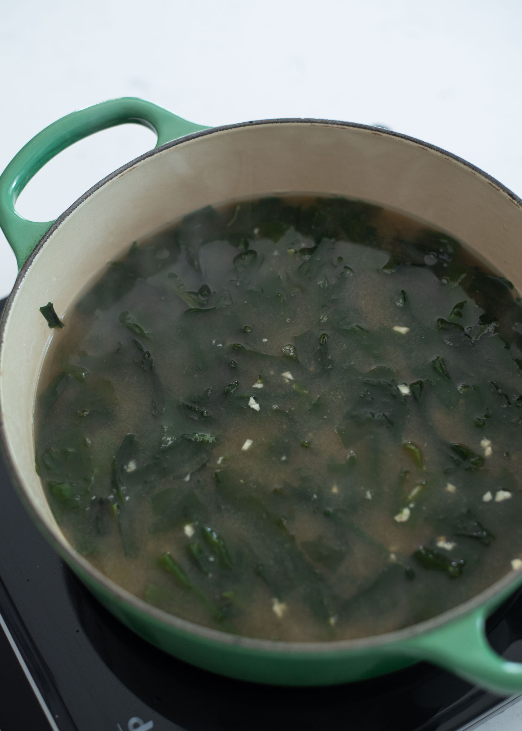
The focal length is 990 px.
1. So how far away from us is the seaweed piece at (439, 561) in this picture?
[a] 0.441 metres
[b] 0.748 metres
[a] 0.441 metres
